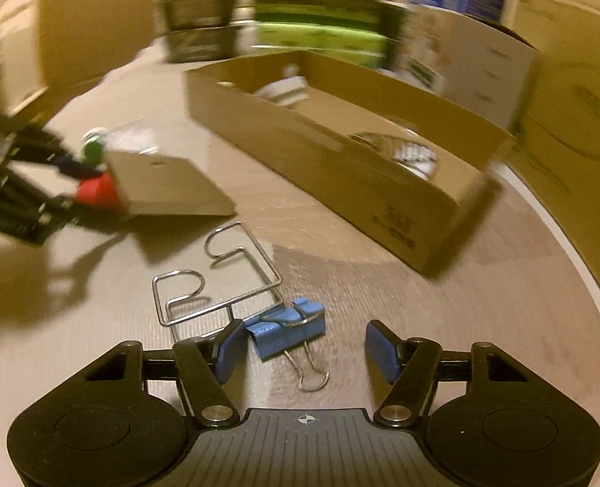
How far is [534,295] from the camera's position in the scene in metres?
0.190

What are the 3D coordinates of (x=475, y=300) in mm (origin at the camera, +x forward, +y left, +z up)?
(184, -123, -39)

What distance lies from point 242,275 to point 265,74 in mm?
327

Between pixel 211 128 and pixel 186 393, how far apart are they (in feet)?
0.992

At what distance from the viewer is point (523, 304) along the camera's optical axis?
18.3cm

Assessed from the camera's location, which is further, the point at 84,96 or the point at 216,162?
the point at 84,96

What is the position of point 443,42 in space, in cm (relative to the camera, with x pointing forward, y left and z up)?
(26.8, -16.6, 23.8)

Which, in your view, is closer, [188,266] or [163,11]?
[188,266]

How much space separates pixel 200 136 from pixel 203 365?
284 millimetres

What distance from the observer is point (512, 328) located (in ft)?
0.552

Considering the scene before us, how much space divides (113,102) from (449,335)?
0.545 meters

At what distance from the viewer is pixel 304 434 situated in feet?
0.167

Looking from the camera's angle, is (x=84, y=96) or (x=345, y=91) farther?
(x=84, y=96)

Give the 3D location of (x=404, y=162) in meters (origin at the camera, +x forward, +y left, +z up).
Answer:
(0.266, -0.098, 0.077)

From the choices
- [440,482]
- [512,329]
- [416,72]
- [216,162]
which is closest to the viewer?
[440,482]

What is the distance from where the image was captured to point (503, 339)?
0.162 meters

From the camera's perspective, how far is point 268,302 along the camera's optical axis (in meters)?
0.174

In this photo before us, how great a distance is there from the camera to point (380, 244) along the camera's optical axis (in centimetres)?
21.3

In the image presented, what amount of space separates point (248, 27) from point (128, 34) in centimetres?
132.1

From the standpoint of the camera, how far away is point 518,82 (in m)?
0.274

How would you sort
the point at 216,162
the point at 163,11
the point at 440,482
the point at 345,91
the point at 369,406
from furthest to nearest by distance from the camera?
the point at 163,11 → the point at 345,91 → the point at 216,162 → the point at 369,406 → the point at 440,482

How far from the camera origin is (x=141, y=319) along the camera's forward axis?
15.6 cm

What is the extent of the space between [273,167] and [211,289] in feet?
0.426
